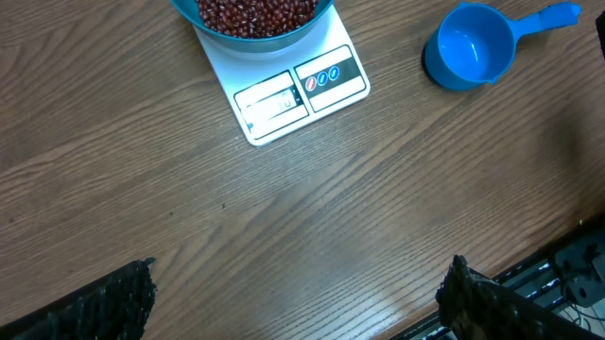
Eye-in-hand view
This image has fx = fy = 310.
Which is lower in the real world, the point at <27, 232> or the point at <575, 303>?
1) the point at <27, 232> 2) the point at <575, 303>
1
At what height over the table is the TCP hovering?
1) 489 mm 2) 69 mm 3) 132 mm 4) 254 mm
4
